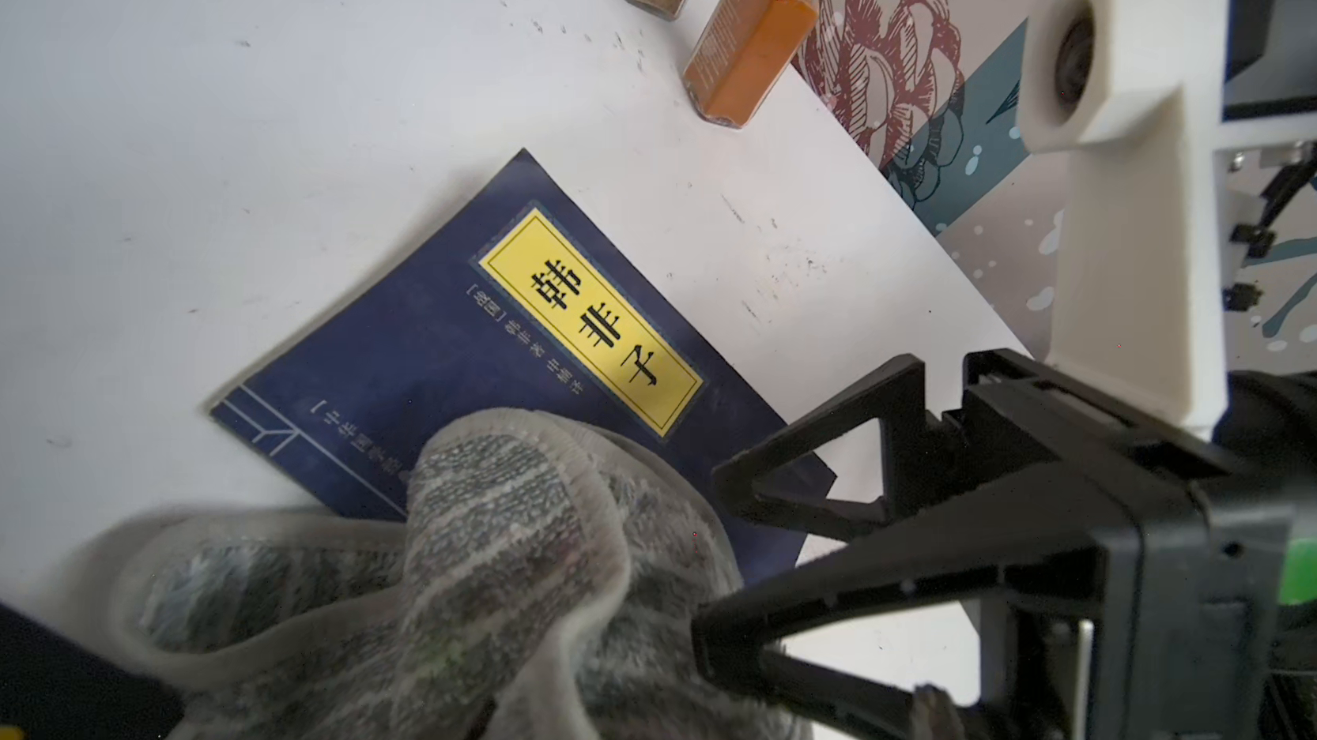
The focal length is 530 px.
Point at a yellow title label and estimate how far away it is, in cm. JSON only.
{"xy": [537, 267], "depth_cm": 20.2}
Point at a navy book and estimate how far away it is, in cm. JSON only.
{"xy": [516, 316], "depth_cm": 19.7}
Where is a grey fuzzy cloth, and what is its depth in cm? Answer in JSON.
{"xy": [337, 635], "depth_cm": 13.7}
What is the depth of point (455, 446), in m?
0.136
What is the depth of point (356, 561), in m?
0.149
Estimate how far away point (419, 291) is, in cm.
18.3
